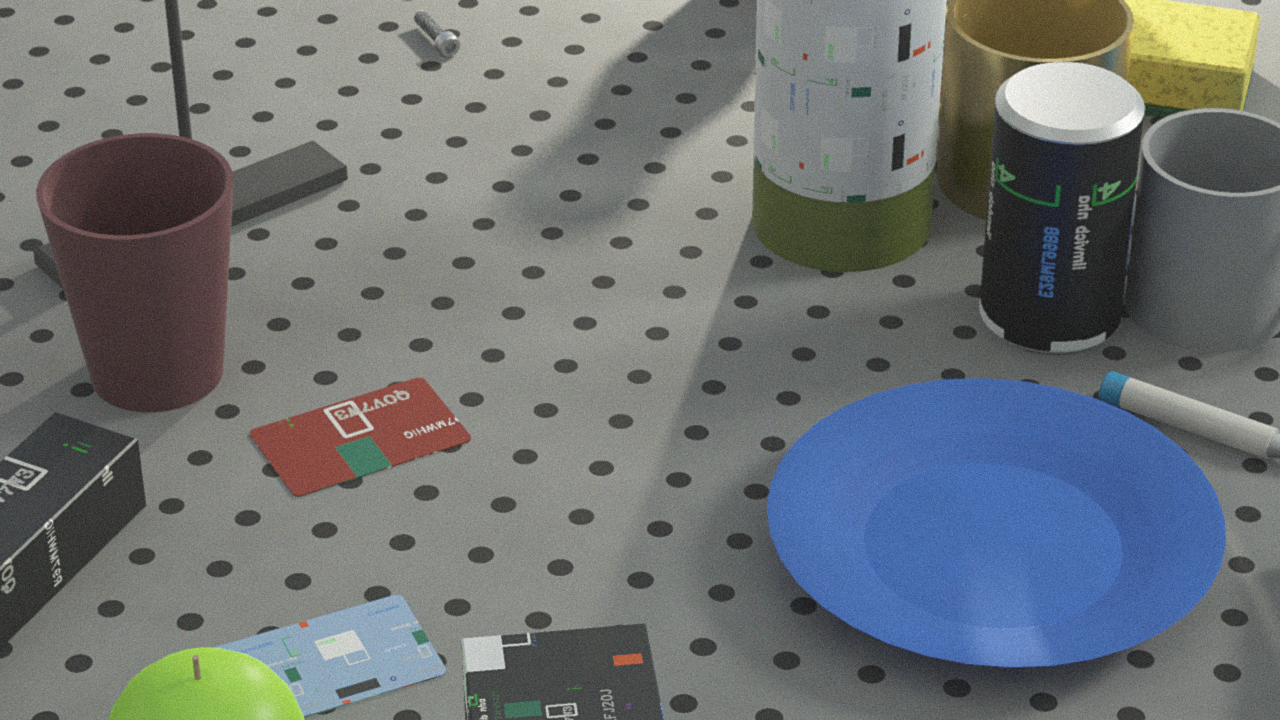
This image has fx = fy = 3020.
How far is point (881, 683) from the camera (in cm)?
121.3
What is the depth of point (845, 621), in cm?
121.4
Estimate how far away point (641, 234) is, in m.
1.476
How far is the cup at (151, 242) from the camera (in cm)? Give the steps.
Actual size: about 12.4 cm
Edge pixels: (119, 135), (198, 400)
Apparent size = sqrt((198 - 119)^2 + (400 - 135)^2) = 277 px
Depth = focal length * actual size / apparent size = 3020 * 12.4 / 277 = 135.2 cm
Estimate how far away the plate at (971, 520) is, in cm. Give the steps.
Actual size: about 19.1 cm
Edge pixels: (767, 505), (1225, 540)
Apparent size = sqrt((1225 - 767)^2 + (540 - 505)^2) = 459 px
Depth = focal length * actual size / apparent size = 3020 * 19.1 / 459 = 125.7 cm
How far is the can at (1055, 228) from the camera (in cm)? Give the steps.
Actual size: about 13.3 cm
Edge pixels: (1042, 353), (1074, 63)
Apparent size = sqrt((1074 - 1042)^2 + (353 - 63)^2) = 292 px
Depth = focal length * actual size / apparent size = 3020 * 13.3 / 292 = 137.6 cm
